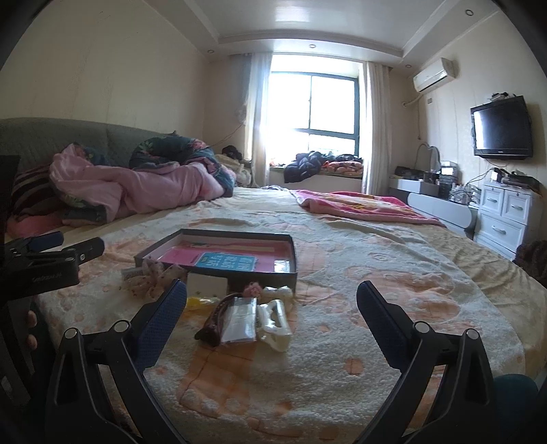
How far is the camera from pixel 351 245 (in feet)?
1.913

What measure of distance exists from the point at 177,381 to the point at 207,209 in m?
0.881

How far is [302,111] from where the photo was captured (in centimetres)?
324.2

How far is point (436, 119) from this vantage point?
1873 mm

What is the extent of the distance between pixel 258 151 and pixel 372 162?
162.5 cm

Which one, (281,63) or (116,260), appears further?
(281,63)

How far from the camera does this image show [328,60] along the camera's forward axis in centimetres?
251.7

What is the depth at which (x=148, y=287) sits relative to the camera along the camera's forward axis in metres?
0.272

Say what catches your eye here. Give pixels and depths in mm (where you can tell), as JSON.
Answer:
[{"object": "wall TV", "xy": [501, 128]}, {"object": "pink blanket", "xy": [359, 204]}, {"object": "clear packet", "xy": [239, 319]}, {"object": "cream hair clip", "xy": [275, 319], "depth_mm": 223}, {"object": "dark band", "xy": [214, 321]}]

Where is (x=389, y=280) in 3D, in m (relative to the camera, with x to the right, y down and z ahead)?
(0.241, 0.113, 0.369)

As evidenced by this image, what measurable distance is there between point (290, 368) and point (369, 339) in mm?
109

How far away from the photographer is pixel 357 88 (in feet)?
9.897

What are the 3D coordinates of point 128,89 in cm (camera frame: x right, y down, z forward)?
(-136.3, -129.3, 133.6)

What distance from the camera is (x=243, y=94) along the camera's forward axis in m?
2.740

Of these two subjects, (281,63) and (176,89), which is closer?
(176,89)

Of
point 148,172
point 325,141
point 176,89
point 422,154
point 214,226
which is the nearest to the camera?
point 214,226

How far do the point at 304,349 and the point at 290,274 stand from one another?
13.4cm

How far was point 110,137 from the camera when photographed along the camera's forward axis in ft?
3.813
